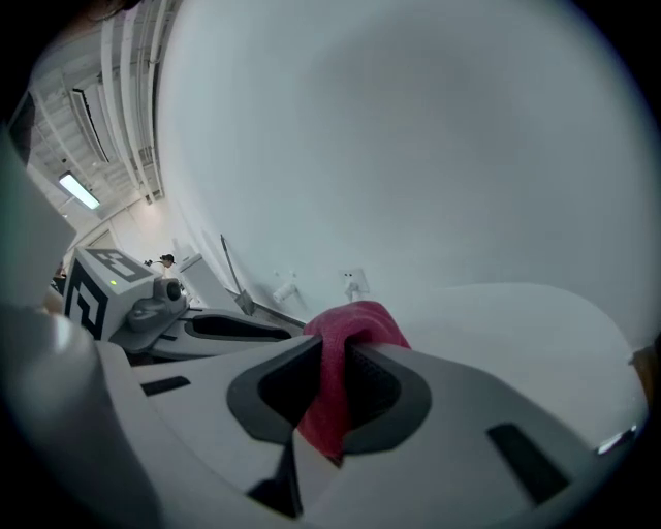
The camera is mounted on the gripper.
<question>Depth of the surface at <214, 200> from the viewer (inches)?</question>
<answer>28.5 in</answer>
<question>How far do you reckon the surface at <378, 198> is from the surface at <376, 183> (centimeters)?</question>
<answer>3.0 cm</answer>
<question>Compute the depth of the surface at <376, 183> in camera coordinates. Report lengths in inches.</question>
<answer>10.5 in</answer>
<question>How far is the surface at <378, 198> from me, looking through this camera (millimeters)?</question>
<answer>282 mm</answer>
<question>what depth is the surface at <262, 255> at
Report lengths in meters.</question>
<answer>0.700 m</answer>
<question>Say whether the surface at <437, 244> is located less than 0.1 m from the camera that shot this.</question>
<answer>no</answer>
